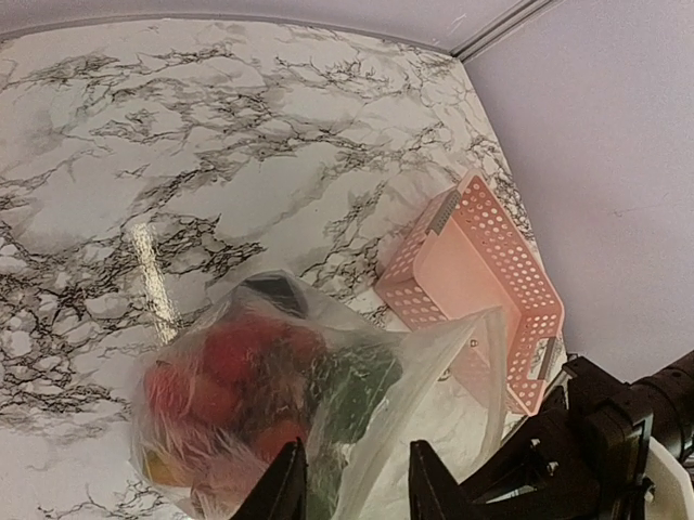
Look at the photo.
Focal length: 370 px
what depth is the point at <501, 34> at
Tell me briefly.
63.4 centimeters or so.

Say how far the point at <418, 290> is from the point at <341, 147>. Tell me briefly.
20.8 centimeters or so.

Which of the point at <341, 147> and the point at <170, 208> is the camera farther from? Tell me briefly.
The point at <341, 147>, I'd say.

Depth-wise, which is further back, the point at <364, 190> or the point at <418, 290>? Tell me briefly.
Looks like the point at <364, 190>.

